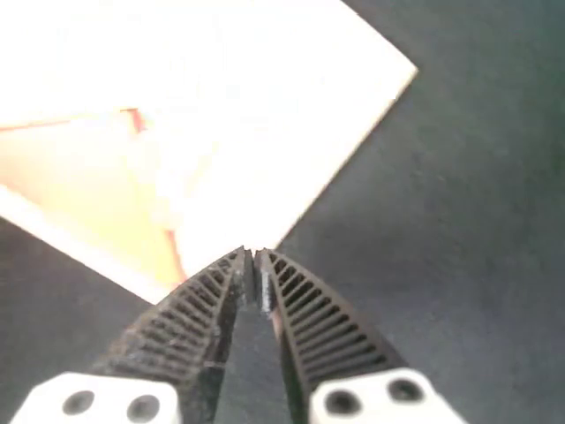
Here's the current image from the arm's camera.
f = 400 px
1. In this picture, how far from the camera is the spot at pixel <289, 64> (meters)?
Around 0.13 m.
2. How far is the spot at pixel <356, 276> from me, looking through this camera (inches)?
I'd estimate 6 in.
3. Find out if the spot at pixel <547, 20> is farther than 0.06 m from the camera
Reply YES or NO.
YES
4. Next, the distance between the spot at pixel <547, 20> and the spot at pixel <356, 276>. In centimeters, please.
They're about 11 cm apart.
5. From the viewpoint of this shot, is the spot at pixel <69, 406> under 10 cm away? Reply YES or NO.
YES
